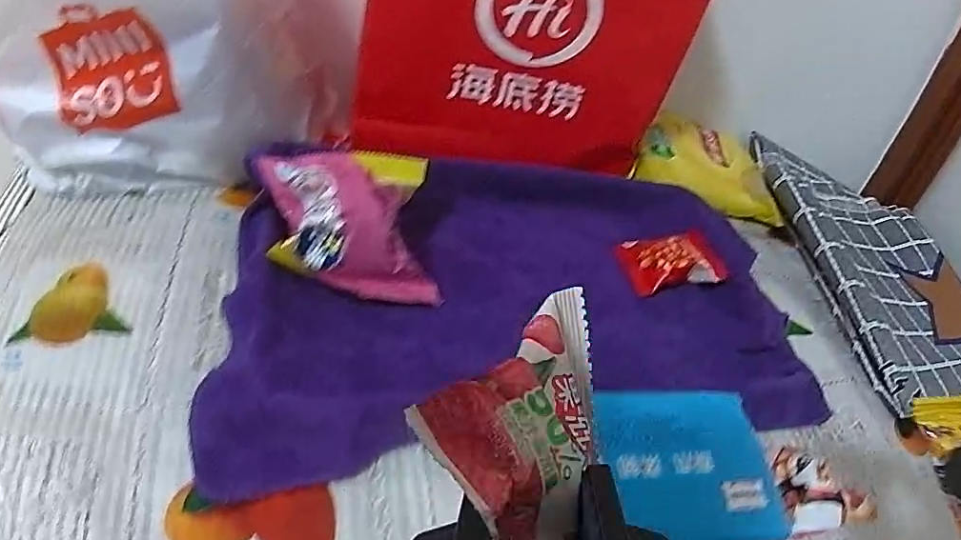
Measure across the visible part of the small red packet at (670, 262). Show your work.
Physical span ≈ 7.1 cm
Endpoints: (623, 272), (715, 254)
Apparent span = sqrt((715 - 623)^2 + (272 - 254)^2) = 94 px
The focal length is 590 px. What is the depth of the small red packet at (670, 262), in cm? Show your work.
Distance = focal length * physical span / apparent span = 590 * 7.1 / 94 = 44.6 cm
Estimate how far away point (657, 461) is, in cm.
25.1
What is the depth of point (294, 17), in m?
0.34
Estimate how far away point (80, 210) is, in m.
0.32
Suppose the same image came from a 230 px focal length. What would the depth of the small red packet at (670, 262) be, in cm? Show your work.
Distance = focal length * physical span / apparent span = 230 * 7.1 / 94 = 17.4 cm
